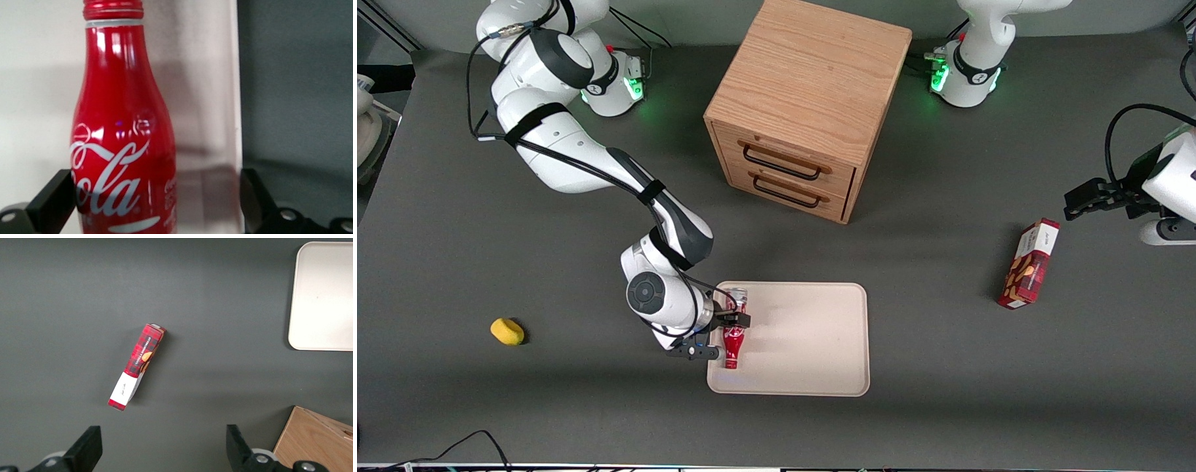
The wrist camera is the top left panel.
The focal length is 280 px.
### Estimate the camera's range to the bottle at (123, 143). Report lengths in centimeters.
11.7 cm

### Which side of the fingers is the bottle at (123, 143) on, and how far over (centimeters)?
Left by 1.1 cm

